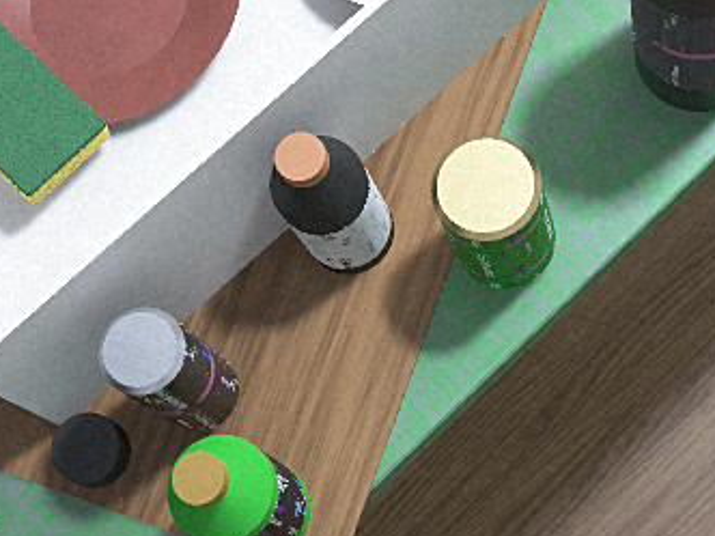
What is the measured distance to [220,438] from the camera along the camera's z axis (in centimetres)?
100.2

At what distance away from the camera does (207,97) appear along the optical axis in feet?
3.866

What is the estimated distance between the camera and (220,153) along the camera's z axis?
991 millimetres

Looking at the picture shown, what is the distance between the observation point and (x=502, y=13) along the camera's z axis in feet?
3.687

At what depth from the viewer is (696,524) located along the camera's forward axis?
1.724 m
